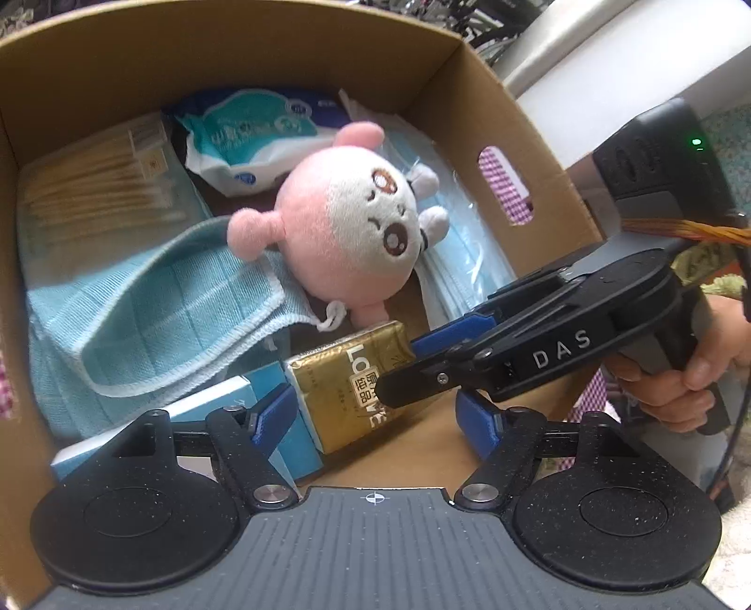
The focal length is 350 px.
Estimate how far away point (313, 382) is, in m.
0.173
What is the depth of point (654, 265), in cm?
9.2
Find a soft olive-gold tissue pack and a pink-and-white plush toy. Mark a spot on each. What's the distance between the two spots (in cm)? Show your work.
Soft olive-gold tissue pack: at (334, 377), depth ≈ 17.9 cm
Pink-and-white plush toy: at (345, 223), depth ≈ 17.0 cm
Gap across the image ≈ 7.8 cm
Depth gap = 17.9 - 17.0 = 0.9 cm
Distance = sqrt(gap across the image^2 + depth gap^2) = sqrt(7.8^2 + 0.9^2) = 7.9 cm
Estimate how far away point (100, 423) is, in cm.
11.3
